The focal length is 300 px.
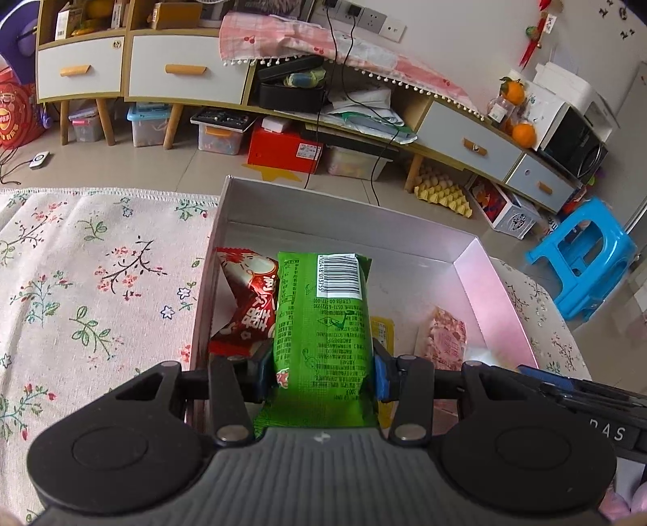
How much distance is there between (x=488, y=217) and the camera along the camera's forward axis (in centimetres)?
119.2

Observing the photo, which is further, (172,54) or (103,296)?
(172,54)

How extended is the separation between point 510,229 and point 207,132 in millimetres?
1290

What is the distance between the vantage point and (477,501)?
0.037 m

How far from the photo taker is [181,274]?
0.195 metres

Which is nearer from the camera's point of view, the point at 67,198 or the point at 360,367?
the point at 360,367

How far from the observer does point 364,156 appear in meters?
0.935

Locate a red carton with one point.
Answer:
(282, 145)

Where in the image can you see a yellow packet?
(383, 330)

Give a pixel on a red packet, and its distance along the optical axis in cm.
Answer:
(246, 298), 16.6 cm

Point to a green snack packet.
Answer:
(324, 323)

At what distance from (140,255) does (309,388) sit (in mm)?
161

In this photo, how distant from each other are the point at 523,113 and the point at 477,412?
4.329ft

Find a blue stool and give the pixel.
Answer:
(583, 258)

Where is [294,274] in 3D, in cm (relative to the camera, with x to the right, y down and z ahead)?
(-1.3, -0.1, 14.5)

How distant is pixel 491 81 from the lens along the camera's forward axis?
901 millimetres

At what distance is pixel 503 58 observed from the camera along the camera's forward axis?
32.23 inches

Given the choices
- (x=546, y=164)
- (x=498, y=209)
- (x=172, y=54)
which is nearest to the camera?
(x=172, y=54)

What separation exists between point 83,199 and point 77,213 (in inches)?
0.80

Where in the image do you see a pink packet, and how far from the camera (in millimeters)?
[444, 340], 195 millimeters

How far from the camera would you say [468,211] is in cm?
111.8

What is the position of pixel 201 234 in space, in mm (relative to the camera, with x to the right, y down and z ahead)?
(-95, -33, 224)

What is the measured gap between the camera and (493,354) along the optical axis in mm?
238
